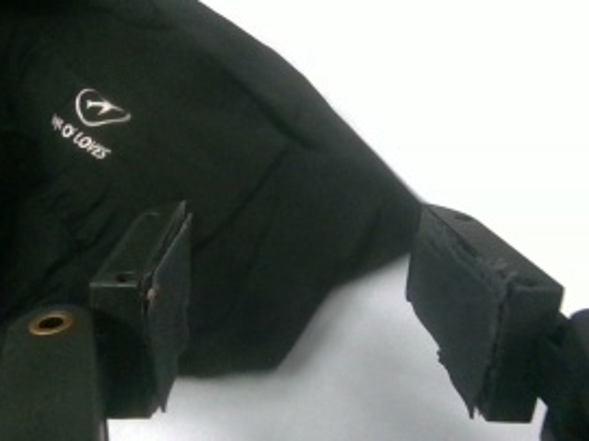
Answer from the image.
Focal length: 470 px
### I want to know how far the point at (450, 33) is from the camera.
The point at (450, 33) sits about 27.1cm away.

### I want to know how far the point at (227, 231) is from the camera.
The point at (227, 231) sits about 19.1cm away.

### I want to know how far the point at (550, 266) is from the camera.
The point at (550, 266) sits about 19.0cm away.

